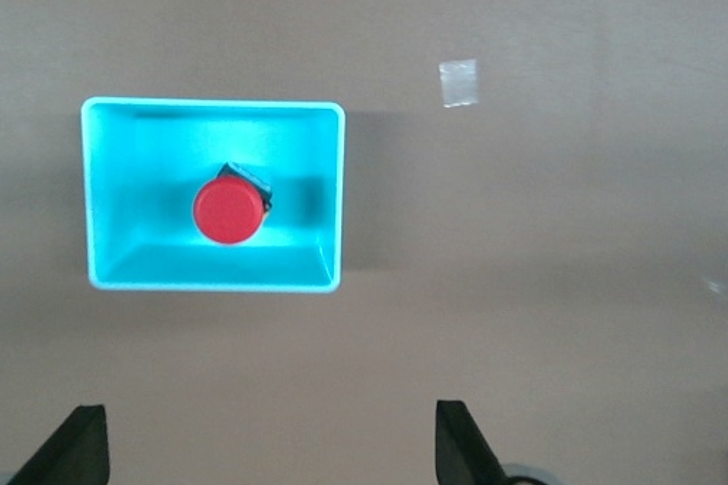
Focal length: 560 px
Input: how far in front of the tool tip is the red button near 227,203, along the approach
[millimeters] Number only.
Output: 143
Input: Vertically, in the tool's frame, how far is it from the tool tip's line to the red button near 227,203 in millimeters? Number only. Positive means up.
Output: 51
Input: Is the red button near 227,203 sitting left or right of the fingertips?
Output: left
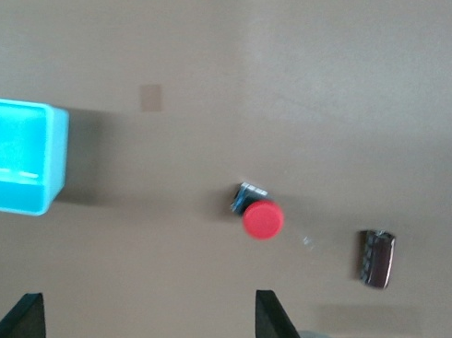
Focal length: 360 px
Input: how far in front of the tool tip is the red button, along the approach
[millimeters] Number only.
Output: 175
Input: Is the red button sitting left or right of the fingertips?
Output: right
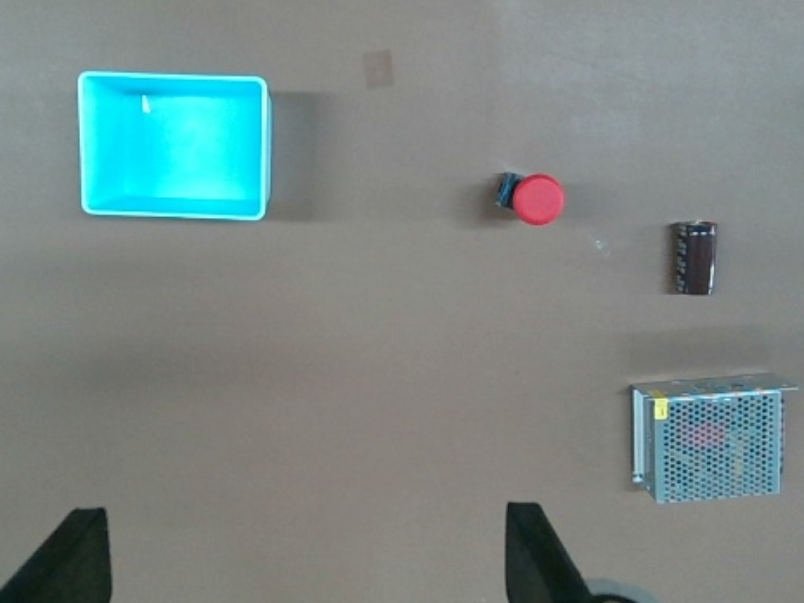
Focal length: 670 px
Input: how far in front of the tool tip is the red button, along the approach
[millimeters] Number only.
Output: 352
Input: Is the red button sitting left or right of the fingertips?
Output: right
